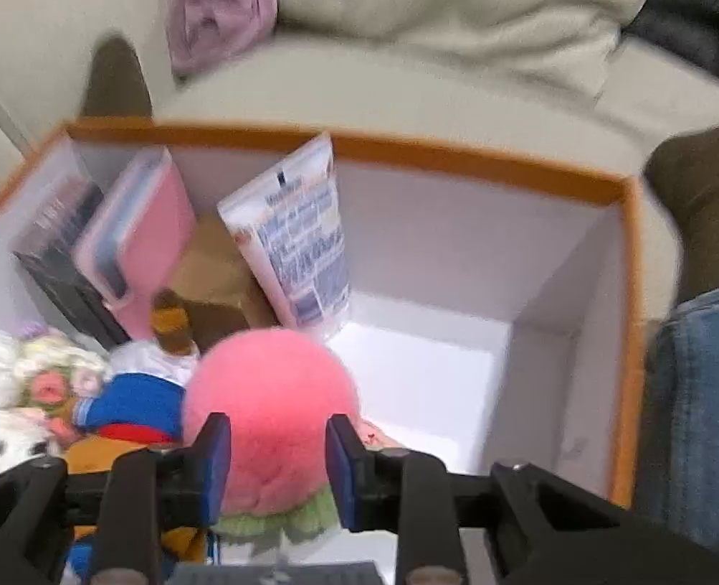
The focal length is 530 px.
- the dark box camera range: 25.3 centimeters
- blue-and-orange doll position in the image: column 127, row 415
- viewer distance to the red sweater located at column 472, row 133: not in view
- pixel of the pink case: column 137, row 240
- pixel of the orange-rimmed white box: column 626, row 275
